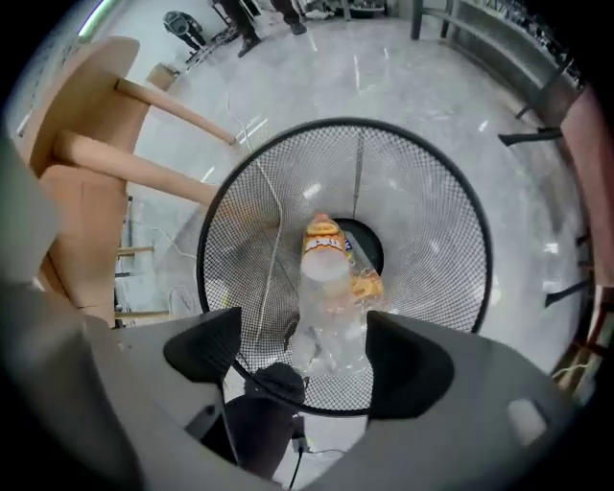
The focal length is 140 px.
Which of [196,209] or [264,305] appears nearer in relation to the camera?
[264,305]

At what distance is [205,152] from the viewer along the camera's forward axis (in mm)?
540

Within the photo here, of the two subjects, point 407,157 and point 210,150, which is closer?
point 407,157

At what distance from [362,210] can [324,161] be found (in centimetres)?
16.8

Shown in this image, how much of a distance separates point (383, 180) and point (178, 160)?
103.6 cm

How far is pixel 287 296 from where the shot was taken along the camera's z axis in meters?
0.38

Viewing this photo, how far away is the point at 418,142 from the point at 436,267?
1.084 feet

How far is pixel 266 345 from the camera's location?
0.39 metres

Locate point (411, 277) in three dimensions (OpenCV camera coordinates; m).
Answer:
(0.250, 0.082, 0.288)

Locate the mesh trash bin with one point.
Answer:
(451, 212)

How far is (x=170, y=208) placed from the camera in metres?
0.63

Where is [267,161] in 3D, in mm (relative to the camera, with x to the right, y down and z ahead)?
(-115, -257, 421)

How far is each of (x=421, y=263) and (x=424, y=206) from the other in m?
0.14

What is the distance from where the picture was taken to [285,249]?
1.255 ft

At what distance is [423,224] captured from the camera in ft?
0.93

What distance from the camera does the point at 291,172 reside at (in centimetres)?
39.2

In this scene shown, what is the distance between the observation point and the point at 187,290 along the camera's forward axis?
0.52m
